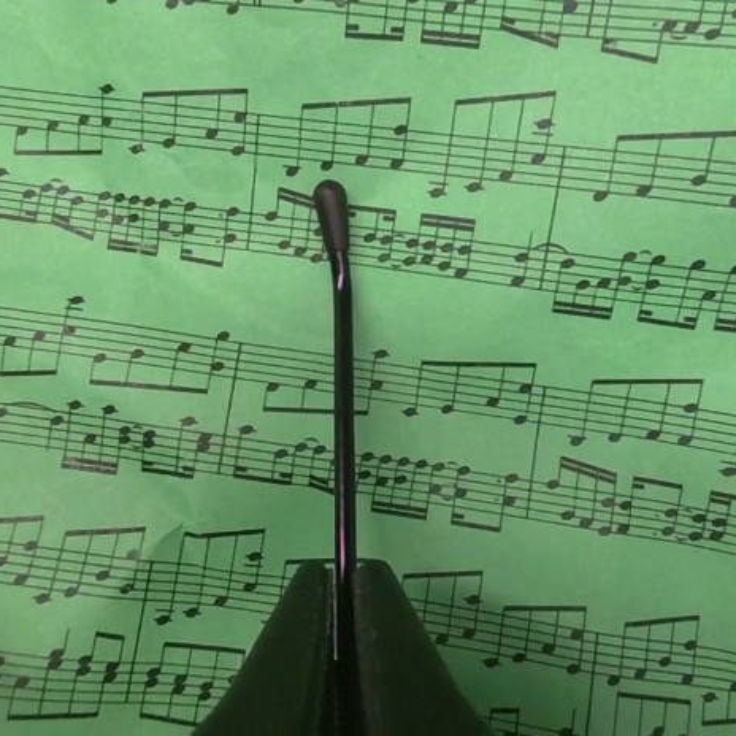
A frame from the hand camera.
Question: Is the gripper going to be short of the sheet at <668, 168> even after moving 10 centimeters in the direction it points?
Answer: no

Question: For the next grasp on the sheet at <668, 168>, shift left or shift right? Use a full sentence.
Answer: For alignment with the sheet at <668, 168>, the direction of travel is right.

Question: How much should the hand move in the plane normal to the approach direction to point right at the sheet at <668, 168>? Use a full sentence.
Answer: To line the gripper up with the sheet at <668, 168> in its own frame, it should move 5.3 centimeters to the right and 5.2 centimeters up.

